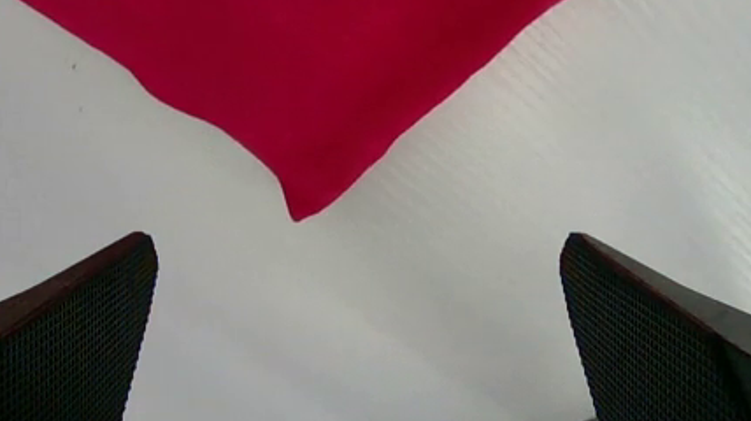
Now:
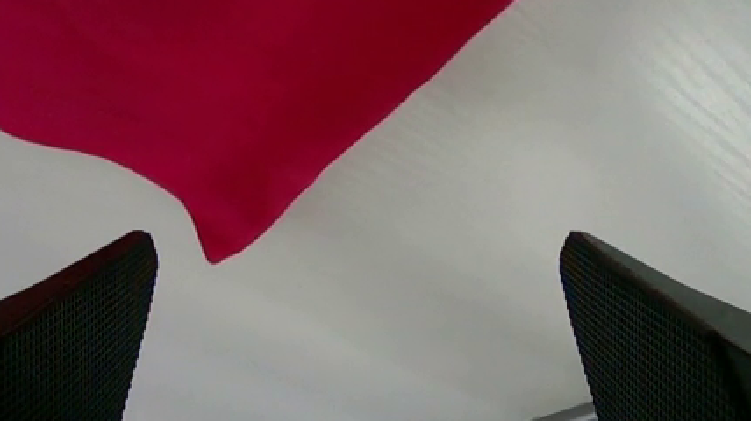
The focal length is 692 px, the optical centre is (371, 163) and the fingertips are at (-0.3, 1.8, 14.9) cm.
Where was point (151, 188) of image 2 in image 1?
[248, 158]
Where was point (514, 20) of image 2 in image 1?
[546, 41]
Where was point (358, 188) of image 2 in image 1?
[402, 187]
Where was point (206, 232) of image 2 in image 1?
[291, 194]
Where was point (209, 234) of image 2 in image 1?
[294, 195]
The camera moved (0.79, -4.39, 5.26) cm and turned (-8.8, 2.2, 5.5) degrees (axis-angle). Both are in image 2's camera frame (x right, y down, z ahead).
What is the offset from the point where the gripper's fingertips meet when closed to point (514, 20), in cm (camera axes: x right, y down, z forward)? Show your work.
Same point in image 1: (546, 41)
Lens distortion: small
Corrected for the turn = (546, 41) rotated by (8.8, -2.2, -5.5) degrees = (507, -87)
Parallax in y = -87 - 20 = -107 px
Pixels from centre = -87 - 163 = -250 px
Depth = (focal length · move down - pixels from centre · move ahead) / parallax = (692 · (-4.39) - (-250) · 5.26) / (-107) = (-3037.88 - (-1315)) / (-107) = -1722.88 / (-107) = 16.1 cm
Right of the camera = (x - centre x) · depth / focal length = (514 - 371) · 16.1 / 692 = 3.3 cm
Down from the camera = (y - centre y) · depth / focal length = (20 - 163) · 16.1 / 692 = -3.3 cm
From the fingertips = (right, down, depth) - fingertips = (3.3, -3.3, 16.1) - (-0.3, 1.8, 14.9) = (3.6, -5.1, 1.2) cm
Between the fingers? no
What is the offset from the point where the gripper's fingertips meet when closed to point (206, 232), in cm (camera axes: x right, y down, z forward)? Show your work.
Same point in image 1: (291, 194)
Lens distortion: small
Corrected for the turn = (291, 194) rotated by (8.8, -2.2, -5.5) degrees = (262, 96)
Parallax in y = 96 - 232 = -136 px
Pixels from centre = 96 - 163 = -67 px
Depth = (focal length · move down - pixels from centre · move ahead) / parallax = (692 · (-4.39) - (-67) · 5.26) / (-136) = (-3037.88 - (-352.42)) / (-136) = -2685.46 / (-136) = 19.7 cm
Right of the camera = (x - centre x) · depth / focal length = (206 - 371) · 19.7 / 692 = -4.7 cm
Down from the camera = (y - centre y) · depth / focal length = (232 - 163) · 19.7 / 692 = 2.0 cm
From the fingertips = (right, down, depth) - fingertips = (-4.7, 2.0, 19.7) - (-0.3, 1.8, 14.9) = (-4.4, 0.2, 4.8) cm
Between the fingers? no
